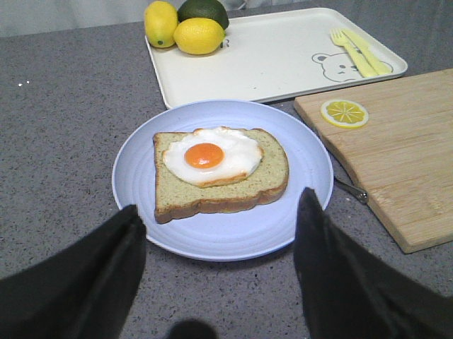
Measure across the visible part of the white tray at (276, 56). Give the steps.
Real span ≈ 37.8 cm
Edges: (157, 77), (372, 37)
Apparent span = √((372 − 157)² + (77 − 37)²) = 219 px
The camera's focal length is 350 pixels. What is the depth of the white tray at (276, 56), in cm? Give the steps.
Distance from the camera = focal length × real span / apparent span = 350 × 37.8 / 219 = 60.4 cm
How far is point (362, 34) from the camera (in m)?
0.62
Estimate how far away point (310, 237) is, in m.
0.10
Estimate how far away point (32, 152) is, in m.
0.42
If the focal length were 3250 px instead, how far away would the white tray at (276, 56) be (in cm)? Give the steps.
Distance from the camera = focal length × real span / apparent span = 3250 × 37.8 / 219 = 561.0 cm
